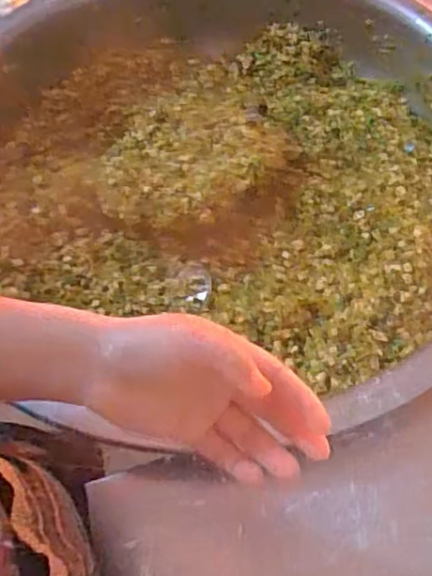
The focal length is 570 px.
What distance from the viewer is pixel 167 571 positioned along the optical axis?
51.5 cm

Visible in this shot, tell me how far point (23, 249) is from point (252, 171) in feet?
0.965

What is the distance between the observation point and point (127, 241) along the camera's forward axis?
785mm

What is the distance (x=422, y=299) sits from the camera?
1.987ft

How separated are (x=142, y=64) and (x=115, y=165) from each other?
0.753 feet

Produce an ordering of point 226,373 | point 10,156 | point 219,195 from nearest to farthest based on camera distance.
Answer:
point 226,373 → point 219,195 → point 10,156

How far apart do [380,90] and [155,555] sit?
2.252ft

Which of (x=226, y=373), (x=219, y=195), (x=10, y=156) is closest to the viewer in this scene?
(x=226, y=373)

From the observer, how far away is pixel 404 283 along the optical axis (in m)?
0.605

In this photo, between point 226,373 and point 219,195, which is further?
point 219,195

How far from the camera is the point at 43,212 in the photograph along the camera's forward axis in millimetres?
772

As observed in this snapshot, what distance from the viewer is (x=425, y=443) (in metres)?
0.537

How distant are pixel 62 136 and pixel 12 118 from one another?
0.068 m

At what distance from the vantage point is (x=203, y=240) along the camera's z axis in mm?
744

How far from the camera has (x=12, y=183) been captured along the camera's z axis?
780 millimetres

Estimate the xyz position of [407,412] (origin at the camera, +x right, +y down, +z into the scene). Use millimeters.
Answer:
(189, 120, 552)

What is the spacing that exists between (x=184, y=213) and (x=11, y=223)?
0.704ft

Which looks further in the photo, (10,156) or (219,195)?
(10,156)

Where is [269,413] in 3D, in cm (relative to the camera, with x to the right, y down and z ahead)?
(3.4, 7.3, 34.8)

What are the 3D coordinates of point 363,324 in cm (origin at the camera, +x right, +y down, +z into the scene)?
(15.6, 3.6, 58.5)

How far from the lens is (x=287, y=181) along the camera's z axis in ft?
2.441

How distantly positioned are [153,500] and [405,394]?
0.789ft
